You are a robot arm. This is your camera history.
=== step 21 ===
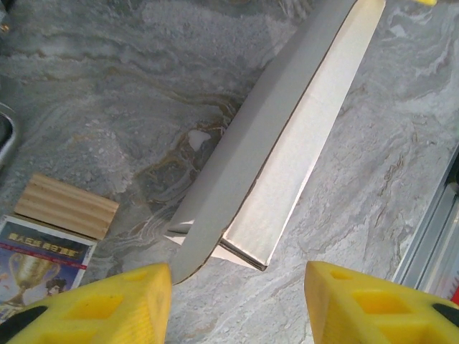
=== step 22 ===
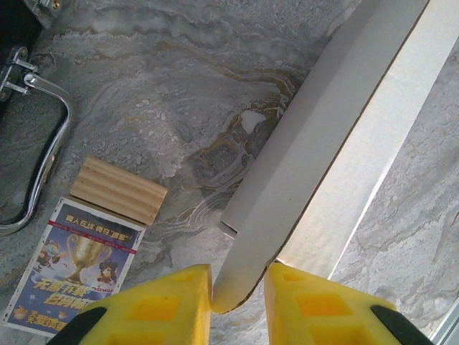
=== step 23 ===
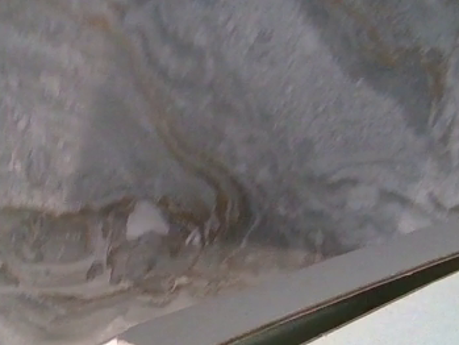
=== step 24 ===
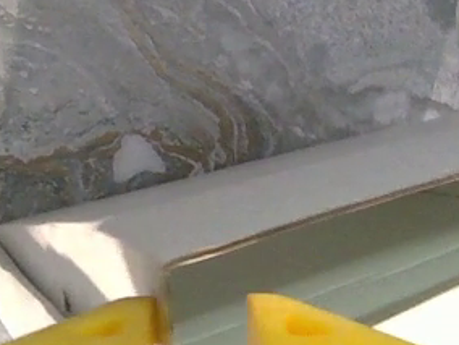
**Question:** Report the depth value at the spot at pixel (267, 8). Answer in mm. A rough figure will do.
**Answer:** 269

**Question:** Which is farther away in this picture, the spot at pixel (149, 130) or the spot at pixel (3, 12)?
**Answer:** spot at pixel (149, 130)

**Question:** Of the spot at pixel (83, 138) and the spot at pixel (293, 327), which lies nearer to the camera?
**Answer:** spot at pixel (293, 327)

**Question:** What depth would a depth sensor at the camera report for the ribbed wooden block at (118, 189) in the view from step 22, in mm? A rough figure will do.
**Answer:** 198

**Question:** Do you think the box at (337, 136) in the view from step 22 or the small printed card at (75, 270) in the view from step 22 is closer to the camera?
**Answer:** box

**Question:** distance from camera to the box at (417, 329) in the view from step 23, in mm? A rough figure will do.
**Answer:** 138

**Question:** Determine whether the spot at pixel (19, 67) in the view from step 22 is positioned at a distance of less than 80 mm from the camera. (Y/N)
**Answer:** N

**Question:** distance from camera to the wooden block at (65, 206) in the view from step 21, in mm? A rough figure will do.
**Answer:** 197

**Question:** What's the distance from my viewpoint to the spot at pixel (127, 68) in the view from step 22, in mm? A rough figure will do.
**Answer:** 212

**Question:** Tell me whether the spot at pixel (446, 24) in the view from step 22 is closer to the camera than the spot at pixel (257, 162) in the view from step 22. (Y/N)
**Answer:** Y

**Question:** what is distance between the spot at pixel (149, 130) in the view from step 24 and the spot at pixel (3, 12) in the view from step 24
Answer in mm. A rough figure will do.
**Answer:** 71

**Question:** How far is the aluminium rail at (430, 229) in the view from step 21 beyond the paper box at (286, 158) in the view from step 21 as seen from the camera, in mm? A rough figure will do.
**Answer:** 261

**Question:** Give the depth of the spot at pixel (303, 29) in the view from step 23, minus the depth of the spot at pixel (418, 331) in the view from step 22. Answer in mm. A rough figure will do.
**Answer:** 228

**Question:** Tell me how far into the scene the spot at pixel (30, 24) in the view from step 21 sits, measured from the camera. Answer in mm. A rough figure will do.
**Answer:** 212

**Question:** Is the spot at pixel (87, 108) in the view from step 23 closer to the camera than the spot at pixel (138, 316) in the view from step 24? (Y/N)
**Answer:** N

